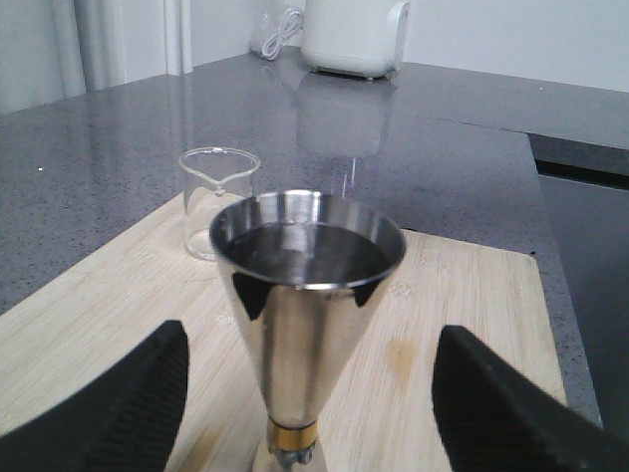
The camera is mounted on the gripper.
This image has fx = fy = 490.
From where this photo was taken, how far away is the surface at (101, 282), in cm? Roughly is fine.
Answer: around 28 centimeters
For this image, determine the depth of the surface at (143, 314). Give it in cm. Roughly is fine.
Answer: around 26 centimeters
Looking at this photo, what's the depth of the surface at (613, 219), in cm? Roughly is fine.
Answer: around 75 centimeters
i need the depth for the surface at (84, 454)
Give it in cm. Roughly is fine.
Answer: around 7 centimeters
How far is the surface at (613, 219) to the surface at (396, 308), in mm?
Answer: around 612 millimeters
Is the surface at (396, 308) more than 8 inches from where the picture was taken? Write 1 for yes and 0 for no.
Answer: 1
